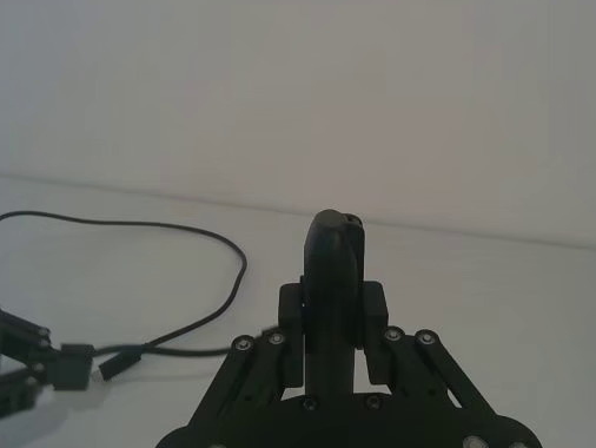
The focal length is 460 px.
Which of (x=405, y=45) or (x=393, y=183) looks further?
(x=393, y=183)

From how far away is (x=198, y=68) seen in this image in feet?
1.66

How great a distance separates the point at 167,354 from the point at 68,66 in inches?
14.76

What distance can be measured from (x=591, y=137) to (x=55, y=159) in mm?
632

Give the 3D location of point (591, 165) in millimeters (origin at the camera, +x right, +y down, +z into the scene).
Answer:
(307, -61, 469)

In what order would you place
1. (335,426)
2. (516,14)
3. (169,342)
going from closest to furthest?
(335,426) < (169,342) < (516,14)

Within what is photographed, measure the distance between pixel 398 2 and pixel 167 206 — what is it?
326 mm

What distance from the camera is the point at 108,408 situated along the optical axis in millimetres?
310

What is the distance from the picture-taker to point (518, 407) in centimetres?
31.0

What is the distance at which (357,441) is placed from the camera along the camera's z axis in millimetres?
103

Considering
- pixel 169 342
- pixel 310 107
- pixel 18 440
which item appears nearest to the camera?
pixel 18 440

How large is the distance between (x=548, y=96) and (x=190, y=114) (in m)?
0.38

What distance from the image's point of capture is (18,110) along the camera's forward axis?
577 mm

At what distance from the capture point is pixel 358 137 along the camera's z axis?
50.9 centimetres

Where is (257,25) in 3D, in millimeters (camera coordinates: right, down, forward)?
(-41, -202, 465)

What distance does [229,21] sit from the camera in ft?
1.54

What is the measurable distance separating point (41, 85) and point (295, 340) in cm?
54.2

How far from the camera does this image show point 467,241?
47.5 centimetres

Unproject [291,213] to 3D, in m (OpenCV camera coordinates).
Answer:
(-0.007, -0.011, 0.520)

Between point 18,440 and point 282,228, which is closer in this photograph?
point 18,440

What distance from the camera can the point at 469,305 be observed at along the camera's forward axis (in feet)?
1.29

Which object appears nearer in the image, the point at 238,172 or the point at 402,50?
the point at 402,50

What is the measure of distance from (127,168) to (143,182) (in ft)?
0.08
